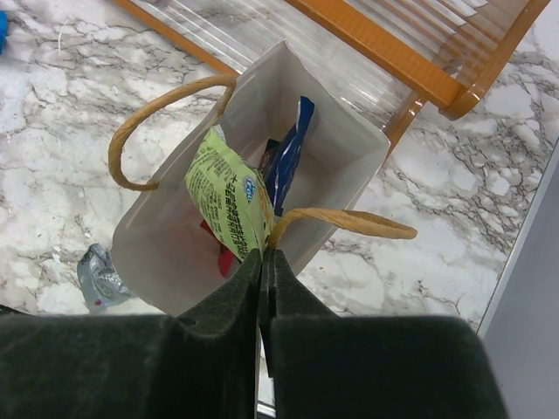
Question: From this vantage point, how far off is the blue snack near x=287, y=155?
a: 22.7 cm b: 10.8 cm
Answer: a

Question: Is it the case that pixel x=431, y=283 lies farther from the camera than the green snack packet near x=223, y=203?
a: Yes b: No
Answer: a

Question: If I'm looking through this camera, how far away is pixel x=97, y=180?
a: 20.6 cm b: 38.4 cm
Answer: b

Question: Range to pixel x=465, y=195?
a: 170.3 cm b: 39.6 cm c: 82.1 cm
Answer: b

